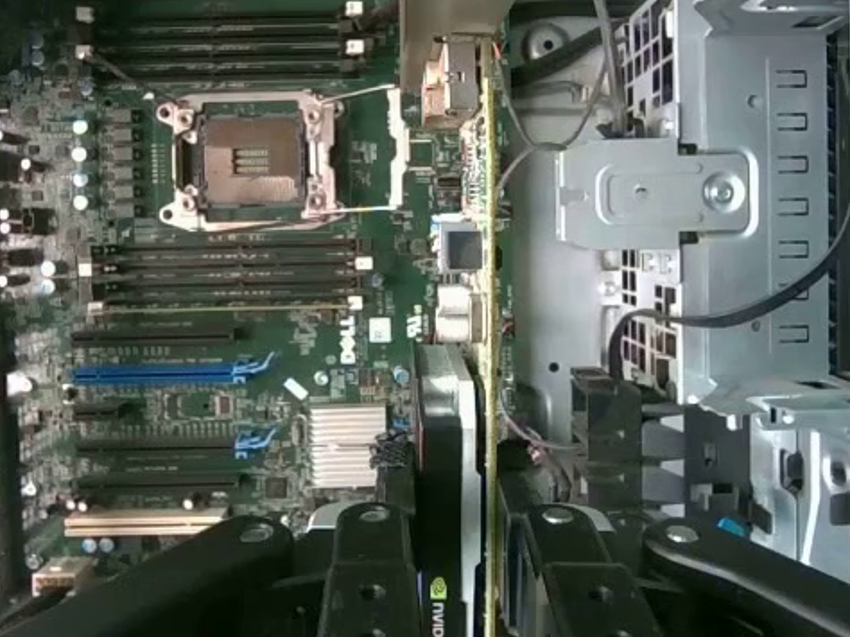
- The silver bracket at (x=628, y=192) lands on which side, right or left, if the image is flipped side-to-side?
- Left
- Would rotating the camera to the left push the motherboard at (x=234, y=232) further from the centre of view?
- No
